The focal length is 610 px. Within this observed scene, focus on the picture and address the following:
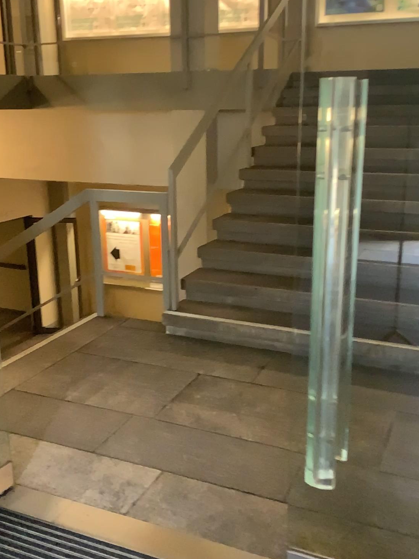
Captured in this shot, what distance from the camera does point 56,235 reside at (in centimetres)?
442

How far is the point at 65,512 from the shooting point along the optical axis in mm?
2288

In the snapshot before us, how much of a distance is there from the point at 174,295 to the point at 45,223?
1.12 metres

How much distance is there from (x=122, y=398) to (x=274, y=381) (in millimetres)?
841

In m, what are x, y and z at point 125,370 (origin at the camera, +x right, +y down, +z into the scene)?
(-0.49, 0.53, 3.56)

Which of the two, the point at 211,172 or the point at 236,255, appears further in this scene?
the point at 211,172

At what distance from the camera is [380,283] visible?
3.88m

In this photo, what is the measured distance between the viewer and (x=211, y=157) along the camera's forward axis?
188 inches

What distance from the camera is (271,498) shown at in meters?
2.38

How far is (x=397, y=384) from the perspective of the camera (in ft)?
10.9

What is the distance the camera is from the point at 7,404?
125 inches

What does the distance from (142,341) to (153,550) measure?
200 cm

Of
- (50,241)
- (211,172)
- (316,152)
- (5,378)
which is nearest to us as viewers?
(316,152)

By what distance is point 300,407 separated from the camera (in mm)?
3140

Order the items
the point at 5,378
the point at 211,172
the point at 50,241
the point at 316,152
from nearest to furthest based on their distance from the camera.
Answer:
1. the point at 316,152
2. the point at 5,378
3. the point at 50,241
4. the point at 211,172

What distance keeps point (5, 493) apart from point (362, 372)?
6.58 ft

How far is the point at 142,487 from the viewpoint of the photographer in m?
2.45

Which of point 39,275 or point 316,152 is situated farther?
point 39,275

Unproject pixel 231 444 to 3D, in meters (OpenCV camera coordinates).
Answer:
(0.10, 0.75, 2.76)

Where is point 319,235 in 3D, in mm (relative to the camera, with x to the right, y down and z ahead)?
(326, -130, 1786)

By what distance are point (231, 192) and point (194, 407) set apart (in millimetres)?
2310

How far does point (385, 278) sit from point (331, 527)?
2.02m
